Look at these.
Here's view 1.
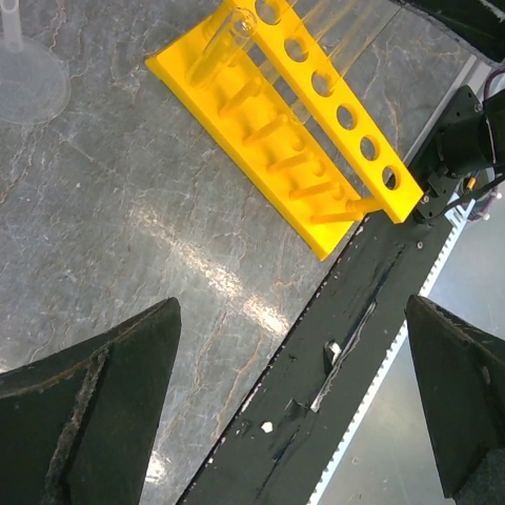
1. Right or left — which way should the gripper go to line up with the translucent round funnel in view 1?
Left.
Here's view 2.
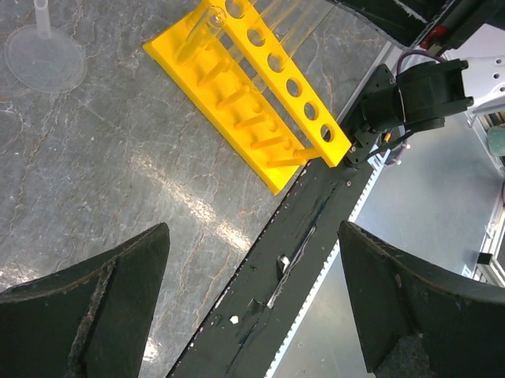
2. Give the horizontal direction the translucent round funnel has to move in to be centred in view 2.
Right.
